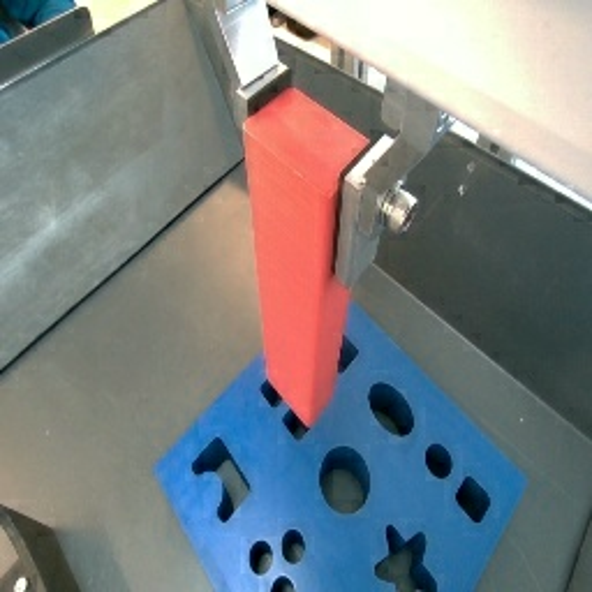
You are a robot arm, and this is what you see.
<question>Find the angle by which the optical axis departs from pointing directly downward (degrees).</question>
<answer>36 degrees.</answer>
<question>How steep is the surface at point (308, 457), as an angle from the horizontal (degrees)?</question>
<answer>1 degree.</answer>
